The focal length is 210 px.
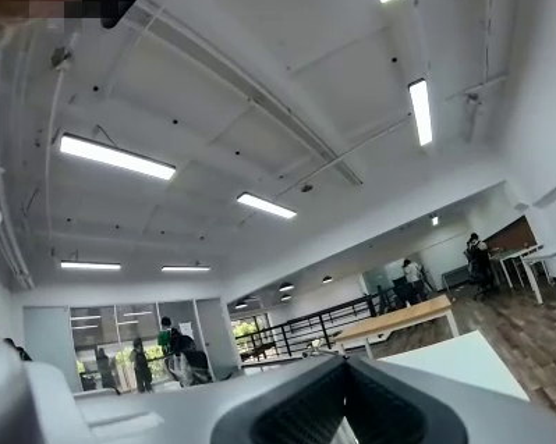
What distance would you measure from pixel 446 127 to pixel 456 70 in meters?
1.205

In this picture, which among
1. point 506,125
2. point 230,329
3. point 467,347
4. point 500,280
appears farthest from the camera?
point 230,329

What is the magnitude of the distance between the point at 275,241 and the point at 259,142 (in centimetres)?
288.5

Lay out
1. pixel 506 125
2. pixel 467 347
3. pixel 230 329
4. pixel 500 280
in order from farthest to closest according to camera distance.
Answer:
pixel 230 329, pixel 500 280, pixel 506 125, pixel 467 347

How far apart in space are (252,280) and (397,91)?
5.503m

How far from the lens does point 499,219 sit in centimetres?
305.5

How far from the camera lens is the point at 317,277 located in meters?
5.517

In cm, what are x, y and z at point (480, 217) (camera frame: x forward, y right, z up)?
(340.0, 457.2, 28.0)

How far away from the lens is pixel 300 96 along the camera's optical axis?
8.016 feet

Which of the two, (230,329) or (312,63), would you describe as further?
(230,329)

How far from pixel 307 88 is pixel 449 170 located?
2.961 m

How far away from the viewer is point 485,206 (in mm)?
3334

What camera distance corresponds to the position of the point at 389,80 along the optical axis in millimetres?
2197

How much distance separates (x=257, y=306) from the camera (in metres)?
5.576

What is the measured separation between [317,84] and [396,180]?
252.2 centimetres

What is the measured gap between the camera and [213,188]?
410.0 cm

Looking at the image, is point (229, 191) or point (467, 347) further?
point (229, 191)

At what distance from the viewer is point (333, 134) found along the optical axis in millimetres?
3045

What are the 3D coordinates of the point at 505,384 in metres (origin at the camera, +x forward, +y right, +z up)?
(0.185, 0.459, -0.348)

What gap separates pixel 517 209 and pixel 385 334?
3726 mm

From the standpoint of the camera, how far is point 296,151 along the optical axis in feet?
11.575

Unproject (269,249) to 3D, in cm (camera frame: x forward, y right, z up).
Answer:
(567.6, -23.4, -73.0)

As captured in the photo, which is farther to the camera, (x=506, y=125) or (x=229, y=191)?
(x=229, y=191)
